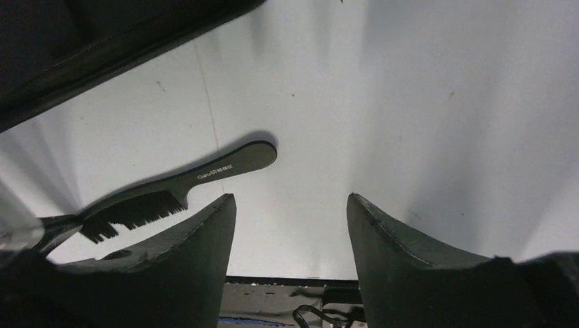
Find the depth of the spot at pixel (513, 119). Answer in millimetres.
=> Approx. 180 mm.
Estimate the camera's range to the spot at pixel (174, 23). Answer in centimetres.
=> Approx. 12.9 cm.
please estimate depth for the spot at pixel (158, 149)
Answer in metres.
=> Approx. 0.214 m.
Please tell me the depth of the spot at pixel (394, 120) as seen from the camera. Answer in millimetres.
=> Approx. 188 mm.
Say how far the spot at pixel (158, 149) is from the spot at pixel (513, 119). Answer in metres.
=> Approx. 0.238 m.
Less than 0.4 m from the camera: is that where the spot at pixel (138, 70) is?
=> Yes.
